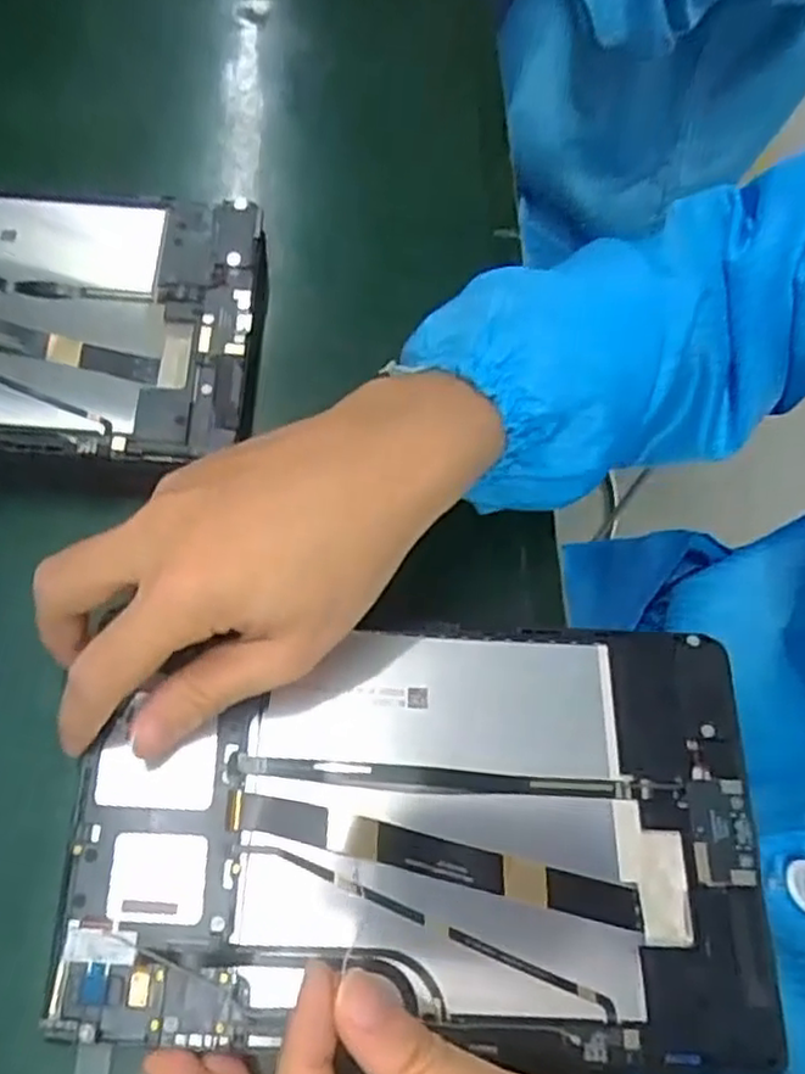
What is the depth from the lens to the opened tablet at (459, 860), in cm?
28.5
